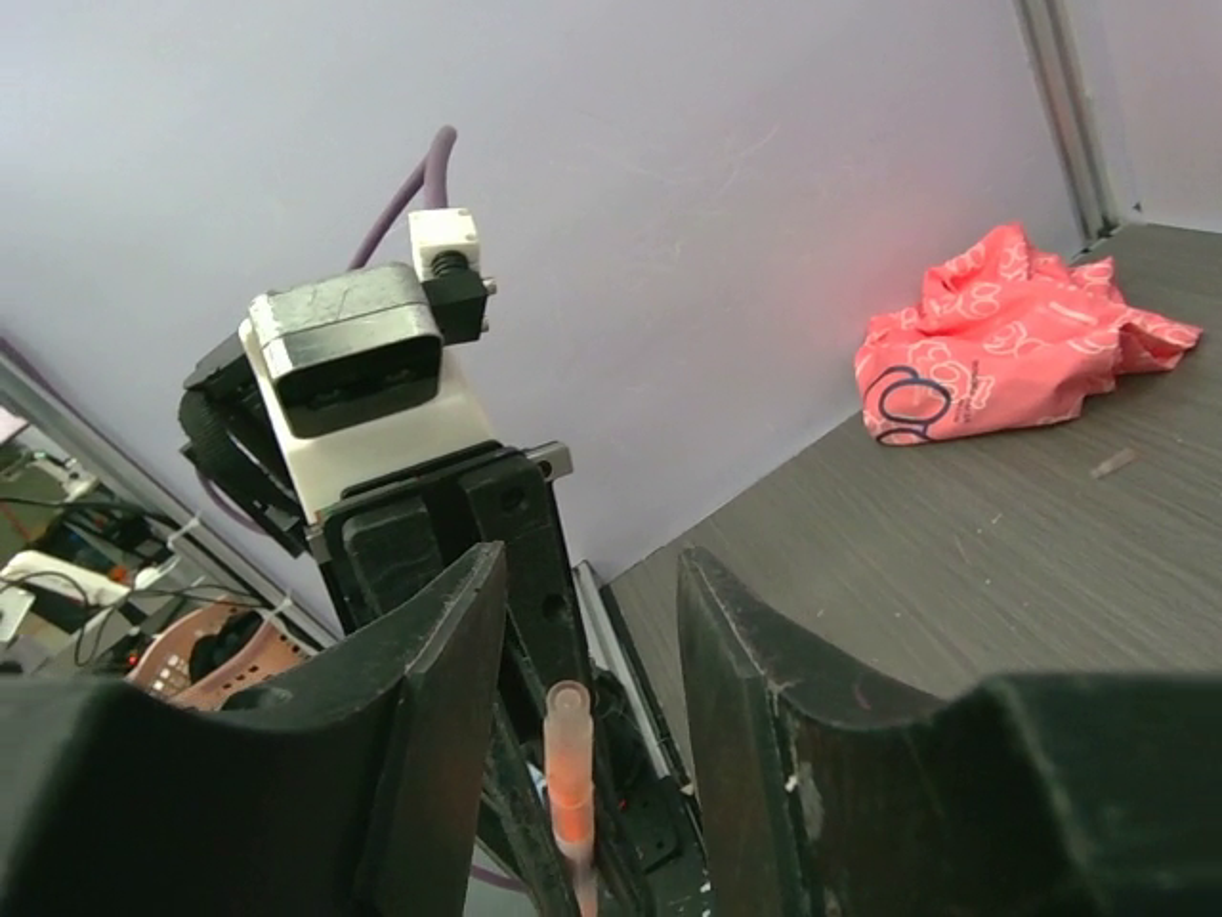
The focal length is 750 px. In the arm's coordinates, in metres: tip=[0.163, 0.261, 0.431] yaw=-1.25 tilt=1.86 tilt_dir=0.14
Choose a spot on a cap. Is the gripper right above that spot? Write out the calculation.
Cap: pixel (568, 751)
Going straight down, the gripper lands: below the picture
Offset right in the picture ~ -0.028 m
Offset up in the picture ~ -0.010 m (measured parallel to the ground, though from here the point appears above the landing spot)
Picture right, in the arm's axes = (cos(yaw), sin(yaw)) = (cos(-1.25), sin(-1.25)) = (0.315, -0.949)
Picture up, in the arm's axes = (-sin(yaw), cos(yaw)) = (0.949, 0.315)
Move = offset right * picture right + offset up * picture up = -0.028 * (0.315, -0.949) + (-0.010) * (0.949, 0.315) = (-0.018, 0.023) m
Target = tip + move = (0.163, 0.261) + (-0.018, 0.023) = (0.145, 0.284) m
Distance to move = sqrt((-0.018)**2 + 0.023**2) = 0.029 m
Lined up (within 0.02 m)? 0.029 >= 0.02, so no
